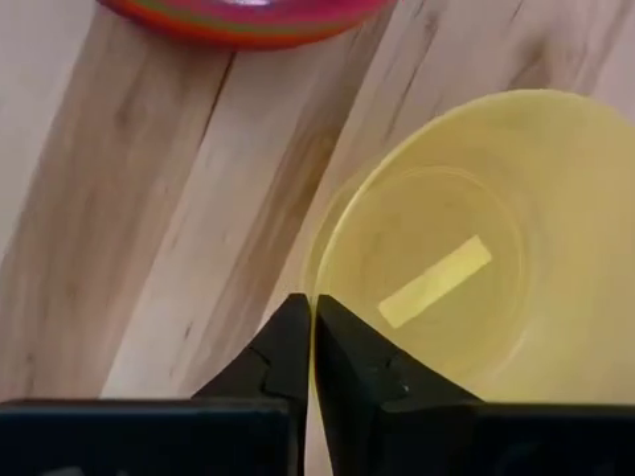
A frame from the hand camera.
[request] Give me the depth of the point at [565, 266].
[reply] Roughly 6.7 inches.
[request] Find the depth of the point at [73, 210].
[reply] Roughly 5.0 inches.
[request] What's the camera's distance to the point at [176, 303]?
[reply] Roughly 5.6 inches.
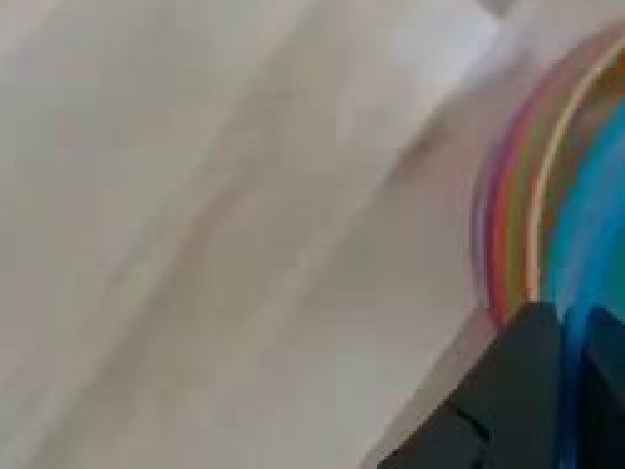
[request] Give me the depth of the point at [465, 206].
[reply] Roughly 9.0 inches.
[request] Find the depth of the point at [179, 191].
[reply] Roughly 8.7 inches.
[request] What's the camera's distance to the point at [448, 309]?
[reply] Roughly 9.1 inches.
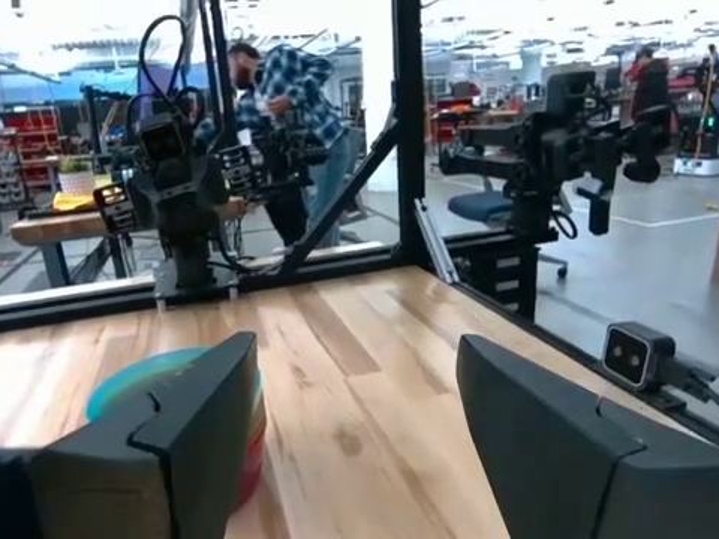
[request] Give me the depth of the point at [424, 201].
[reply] Roughly 32.0 inches.
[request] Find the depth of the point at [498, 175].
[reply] Roughly 38.5 inches.
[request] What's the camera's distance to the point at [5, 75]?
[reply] Roughly 178.4 inches.
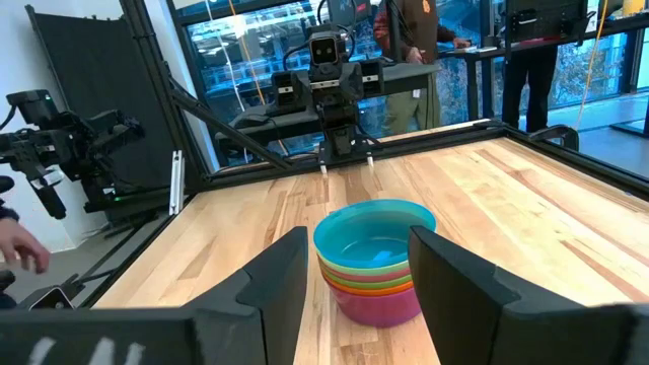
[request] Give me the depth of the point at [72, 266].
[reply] Roughly 94.8 inches.
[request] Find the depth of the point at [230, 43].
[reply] Roughly 134.3 inches.
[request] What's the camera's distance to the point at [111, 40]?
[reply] Roughly 108.1 inches.
